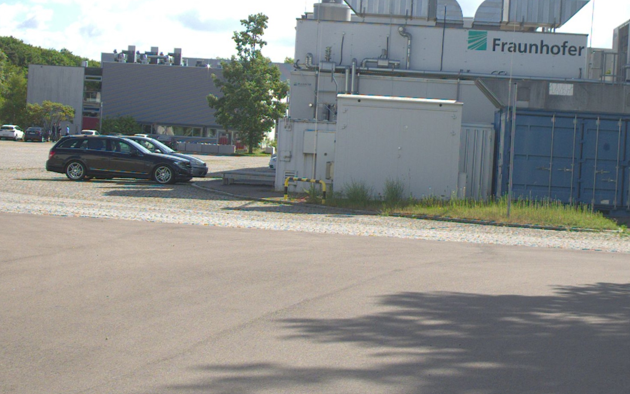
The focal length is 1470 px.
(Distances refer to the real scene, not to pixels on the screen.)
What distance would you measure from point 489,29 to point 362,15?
7185mm

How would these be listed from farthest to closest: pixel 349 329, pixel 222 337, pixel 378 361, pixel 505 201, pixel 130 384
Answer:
1. pixel 505 201
2. pixel 349 329
3. pixel 222 337
4. pixel 378 361
5. pixel 130 384

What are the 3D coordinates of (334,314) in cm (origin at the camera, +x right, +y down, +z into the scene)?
(16, 96, 1214)

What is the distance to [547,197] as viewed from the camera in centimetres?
3676

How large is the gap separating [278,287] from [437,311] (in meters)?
1.75

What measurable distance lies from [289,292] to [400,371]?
3927 mm

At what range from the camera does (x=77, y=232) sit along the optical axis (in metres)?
20.0

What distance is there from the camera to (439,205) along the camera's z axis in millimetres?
33870

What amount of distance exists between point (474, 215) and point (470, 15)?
1223cm

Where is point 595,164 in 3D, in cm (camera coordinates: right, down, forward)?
(702, -80, 3664)

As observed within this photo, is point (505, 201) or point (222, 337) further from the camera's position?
point (505, 201)

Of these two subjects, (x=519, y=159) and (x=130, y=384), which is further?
(x=519, y=159)

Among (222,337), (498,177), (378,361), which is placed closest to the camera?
(378,361)

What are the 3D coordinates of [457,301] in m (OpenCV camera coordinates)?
(1.30, 0.95, 13.43)

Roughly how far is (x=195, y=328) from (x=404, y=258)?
7735 millimetres

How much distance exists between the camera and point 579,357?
1058cm

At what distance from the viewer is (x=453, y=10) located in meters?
43.3

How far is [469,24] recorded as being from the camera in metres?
43.1

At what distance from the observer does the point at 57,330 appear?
10.5 meters

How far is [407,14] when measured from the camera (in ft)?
143

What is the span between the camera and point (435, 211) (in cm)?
3325

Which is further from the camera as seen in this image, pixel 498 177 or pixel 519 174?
pixel 498 177

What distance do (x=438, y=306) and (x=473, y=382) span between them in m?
3.76
